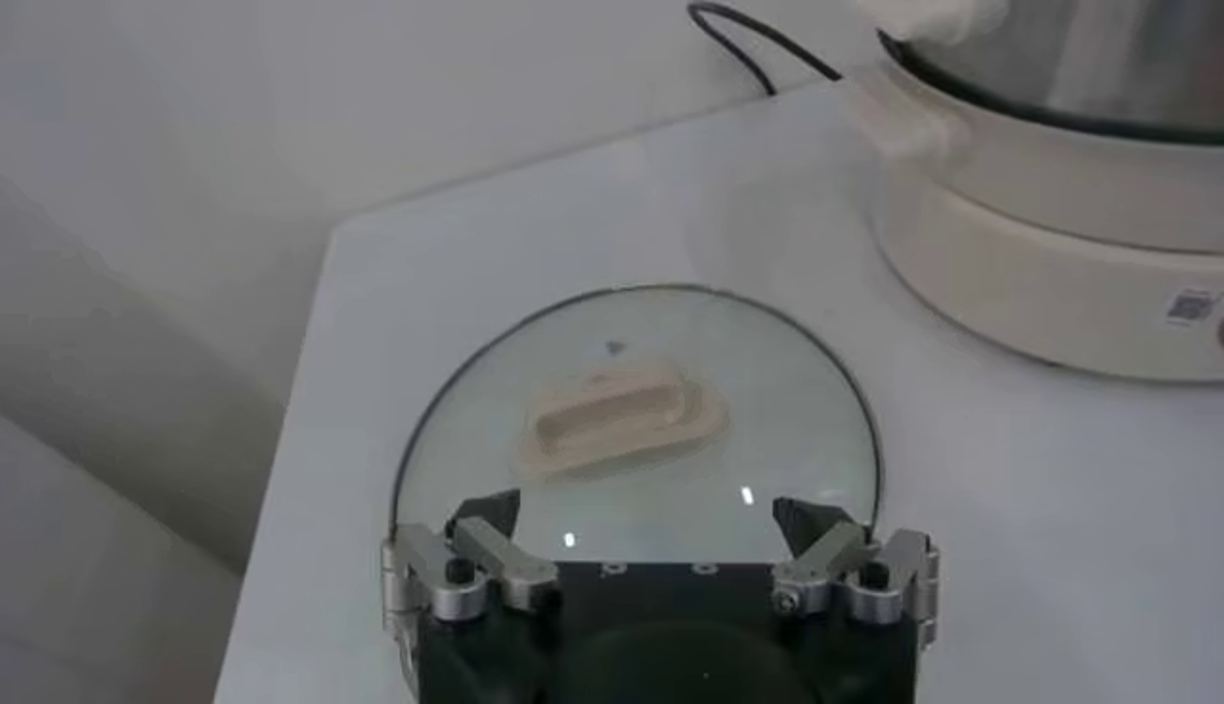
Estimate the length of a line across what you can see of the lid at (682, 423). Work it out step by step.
Actual span ≈ 27.3 cm
Endpoints: (419, 423), (871, 423)
Apparent span = 871 - 419 = 452 px
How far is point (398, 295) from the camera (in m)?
0.514
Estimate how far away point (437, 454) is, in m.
0.388
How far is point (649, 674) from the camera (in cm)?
12.3
